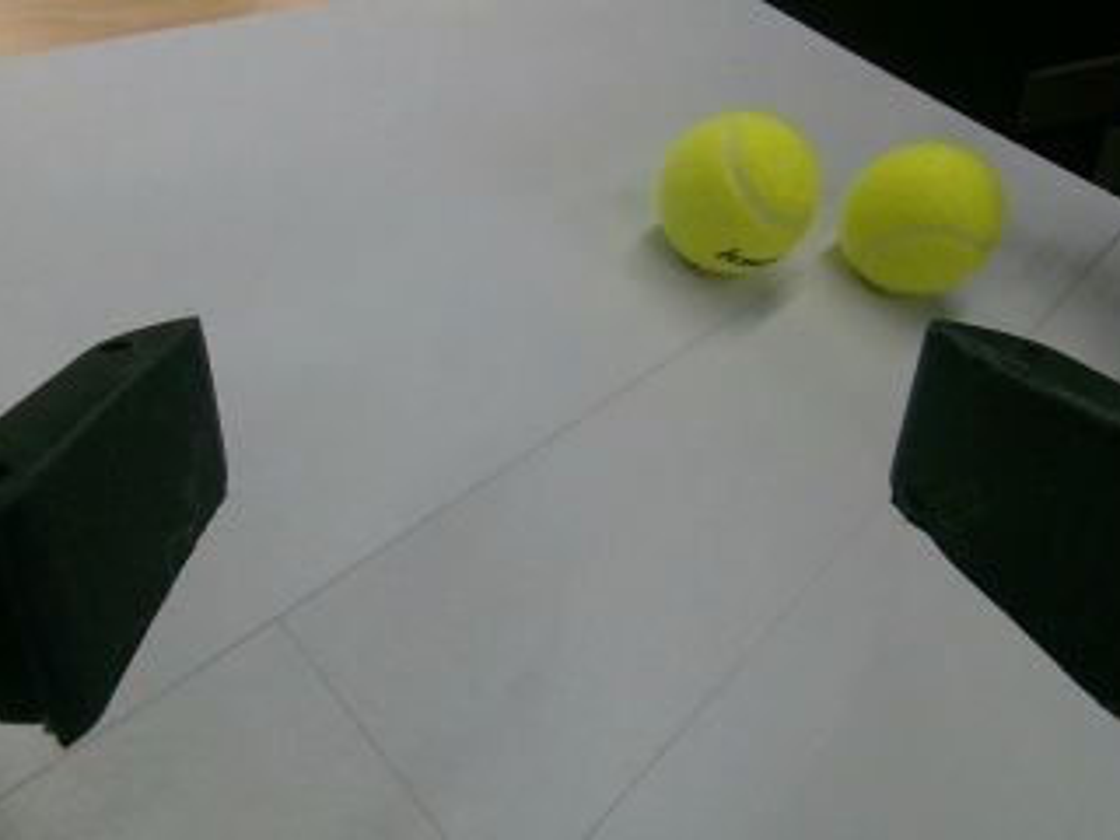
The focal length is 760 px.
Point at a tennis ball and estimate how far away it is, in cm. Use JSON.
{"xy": [740, 173], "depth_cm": 29.4}
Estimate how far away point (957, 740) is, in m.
0.218
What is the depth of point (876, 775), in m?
0.207
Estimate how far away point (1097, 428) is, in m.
0.068
